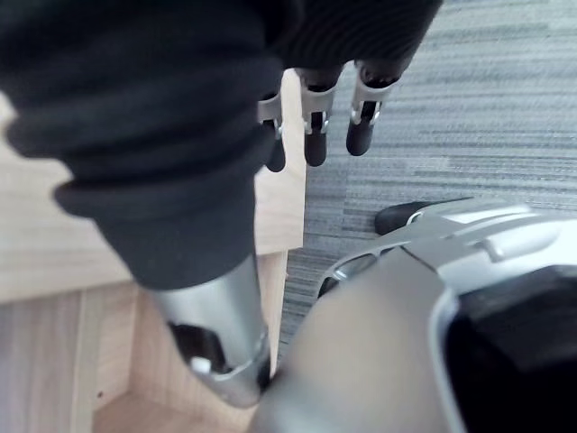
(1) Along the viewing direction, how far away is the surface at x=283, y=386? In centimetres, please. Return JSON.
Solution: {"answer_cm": 8.9}
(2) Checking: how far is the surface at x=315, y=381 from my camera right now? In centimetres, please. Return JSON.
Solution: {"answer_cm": 10.0}
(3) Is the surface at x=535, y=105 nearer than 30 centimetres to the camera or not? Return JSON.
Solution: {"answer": false}
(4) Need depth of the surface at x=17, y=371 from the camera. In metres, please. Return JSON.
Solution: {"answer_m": 0.188}
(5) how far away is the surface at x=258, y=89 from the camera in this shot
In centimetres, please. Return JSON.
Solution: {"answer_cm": 5.1}
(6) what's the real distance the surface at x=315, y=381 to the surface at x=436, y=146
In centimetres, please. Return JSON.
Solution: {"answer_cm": 57.5}
